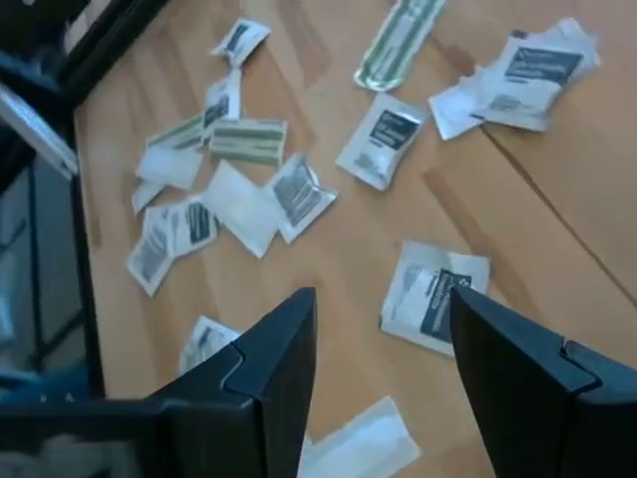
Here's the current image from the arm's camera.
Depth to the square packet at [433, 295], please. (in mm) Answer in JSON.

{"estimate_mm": 232}

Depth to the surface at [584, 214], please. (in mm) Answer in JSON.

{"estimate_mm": 199}

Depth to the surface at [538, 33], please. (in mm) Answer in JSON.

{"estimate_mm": 236}

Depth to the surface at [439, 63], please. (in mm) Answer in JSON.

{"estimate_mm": 271}

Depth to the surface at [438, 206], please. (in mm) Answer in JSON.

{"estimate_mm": 245}

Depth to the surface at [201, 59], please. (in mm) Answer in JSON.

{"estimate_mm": 439}

